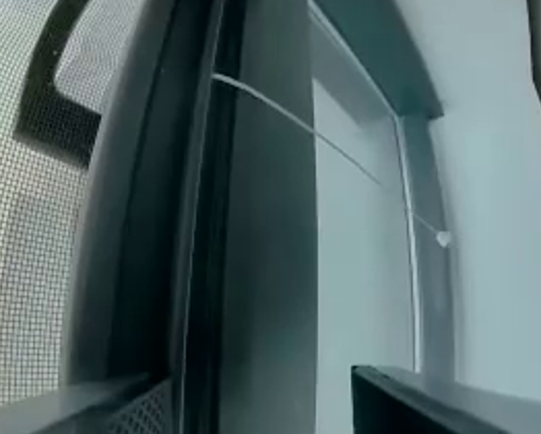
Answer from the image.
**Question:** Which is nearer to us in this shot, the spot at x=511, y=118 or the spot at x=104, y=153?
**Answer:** spot at x=104, y=153

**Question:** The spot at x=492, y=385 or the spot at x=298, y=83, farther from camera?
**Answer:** spot at x=492, y=385

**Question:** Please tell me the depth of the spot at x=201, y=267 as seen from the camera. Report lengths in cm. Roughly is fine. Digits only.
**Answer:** 10

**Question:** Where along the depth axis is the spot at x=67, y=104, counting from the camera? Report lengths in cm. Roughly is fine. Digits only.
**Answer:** 12

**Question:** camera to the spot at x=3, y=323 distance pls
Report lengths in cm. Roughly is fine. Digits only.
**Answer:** 11

